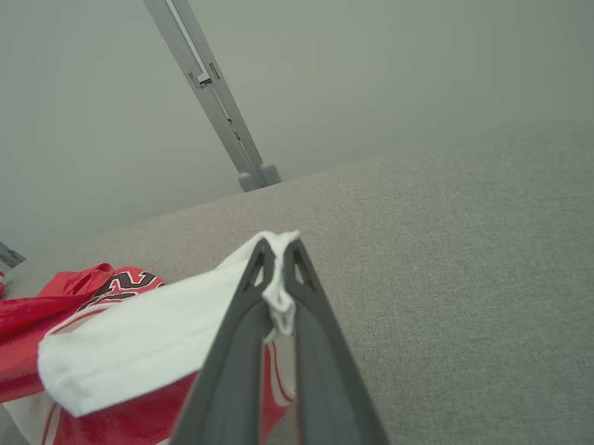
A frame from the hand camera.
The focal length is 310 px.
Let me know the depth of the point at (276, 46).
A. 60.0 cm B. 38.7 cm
A
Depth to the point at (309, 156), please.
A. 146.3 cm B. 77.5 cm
B
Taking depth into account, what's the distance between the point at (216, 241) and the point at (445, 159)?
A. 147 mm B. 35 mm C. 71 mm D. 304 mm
D
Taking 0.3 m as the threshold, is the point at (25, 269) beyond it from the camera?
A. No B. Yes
B
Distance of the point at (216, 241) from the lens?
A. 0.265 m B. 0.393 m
B
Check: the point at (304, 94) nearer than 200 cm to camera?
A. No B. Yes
B
